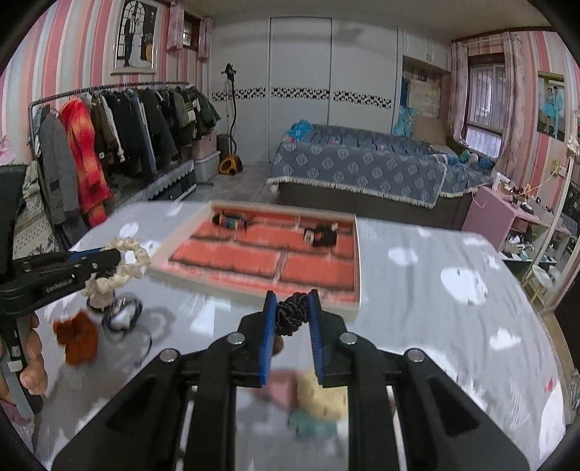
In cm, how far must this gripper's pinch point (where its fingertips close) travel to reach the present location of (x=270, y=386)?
12.4

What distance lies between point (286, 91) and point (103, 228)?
3.314 metres

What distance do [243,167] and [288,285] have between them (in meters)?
3.359

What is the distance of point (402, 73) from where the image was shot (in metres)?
2.538

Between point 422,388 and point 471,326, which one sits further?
point 471,326

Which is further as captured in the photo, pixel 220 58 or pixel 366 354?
pixel 220 58

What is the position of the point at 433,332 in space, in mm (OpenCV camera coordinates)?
(195, 129, 240)

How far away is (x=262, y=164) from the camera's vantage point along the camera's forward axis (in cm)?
352.4

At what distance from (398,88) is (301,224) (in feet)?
11.501

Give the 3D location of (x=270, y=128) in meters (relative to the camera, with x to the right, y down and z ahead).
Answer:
(-0.308, -1.721, 3.228)

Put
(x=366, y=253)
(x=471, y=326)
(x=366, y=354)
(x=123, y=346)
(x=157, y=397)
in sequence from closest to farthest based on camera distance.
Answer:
(x=157, y=397) < (x=366, y=354) < (x=123, y=346) < (x=471, y=326) < (x=366, y=253)

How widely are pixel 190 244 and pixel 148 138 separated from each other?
62.69 inches

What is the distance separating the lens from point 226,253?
1.278 feet

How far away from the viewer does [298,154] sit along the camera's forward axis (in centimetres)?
146.4

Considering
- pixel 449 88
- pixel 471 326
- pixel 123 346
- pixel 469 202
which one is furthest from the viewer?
pixel 449 88

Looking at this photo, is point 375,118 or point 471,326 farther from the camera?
point 375,118

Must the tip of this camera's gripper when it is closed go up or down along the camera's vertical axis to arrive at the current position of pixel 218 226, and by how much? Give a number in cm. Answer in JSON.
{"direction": "up", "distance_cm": 6.1}

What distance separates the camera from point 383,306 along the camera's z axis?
29.1 centimetres

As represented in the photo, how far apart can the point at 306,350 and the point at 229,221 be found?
11.93 inches

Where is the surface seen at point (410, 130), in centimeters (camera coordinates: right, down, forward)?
(190.3, -170.1, 288.0)

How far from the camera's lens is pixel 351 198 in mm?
1605

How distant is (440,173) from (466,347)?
1.610 metres

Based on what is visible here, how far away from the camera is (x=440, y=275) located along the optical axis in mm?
332

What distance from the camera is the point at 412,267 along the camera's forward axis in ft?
1.160

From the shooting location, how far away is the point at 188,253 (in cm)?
38.8

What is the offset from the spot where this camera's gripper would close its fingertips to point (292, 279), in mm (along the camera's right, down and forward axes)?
(2, 28, 212)

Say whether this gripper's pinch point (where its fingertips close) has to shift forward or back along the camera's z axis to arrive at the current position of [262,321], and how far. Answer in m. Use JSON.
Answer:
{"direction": "back", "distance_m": 0.043}
